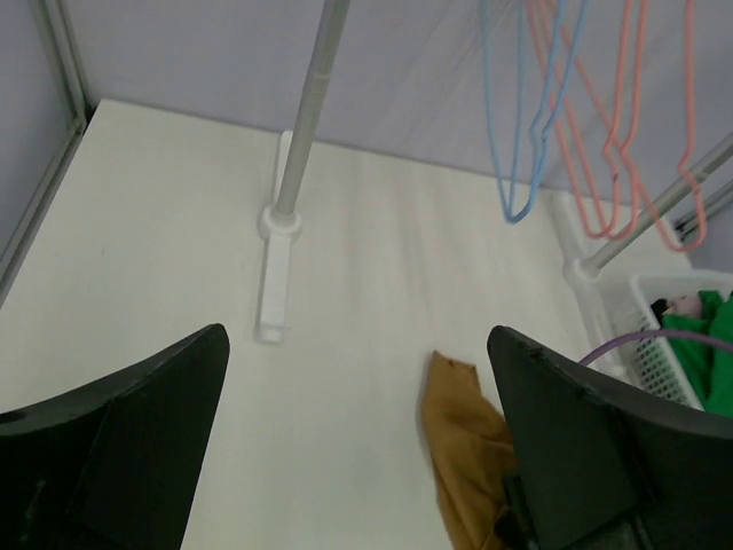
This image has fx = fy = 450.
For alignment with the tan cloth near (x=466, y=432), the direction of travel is right.
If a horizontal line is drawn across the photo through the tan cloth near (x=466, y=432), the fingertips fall above it.
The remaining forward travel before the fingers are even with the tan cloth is 123 mm.
